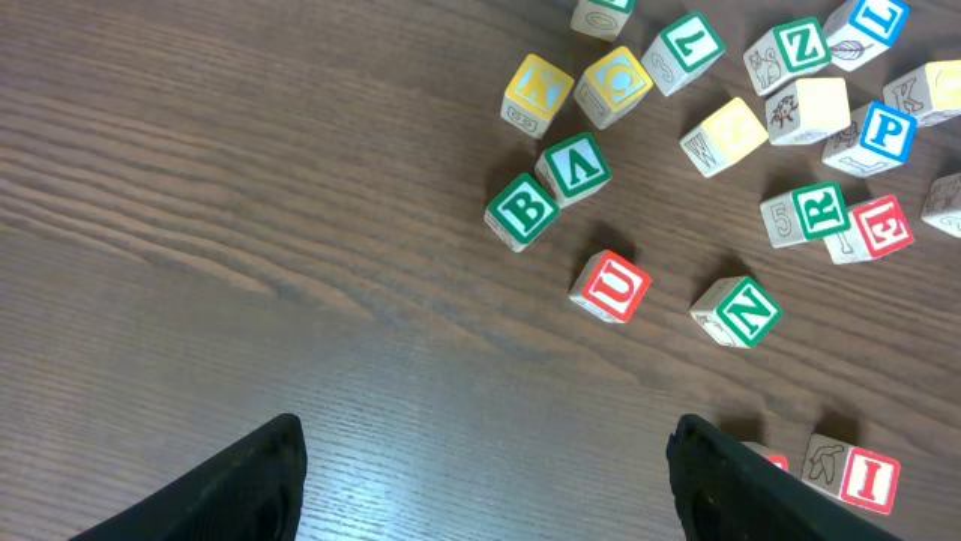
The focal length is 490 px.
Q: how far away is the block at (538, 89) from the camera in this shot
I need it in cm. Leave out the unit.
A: 27.2
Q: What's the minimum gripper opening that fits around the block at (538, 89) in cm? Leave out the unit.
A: 3.1
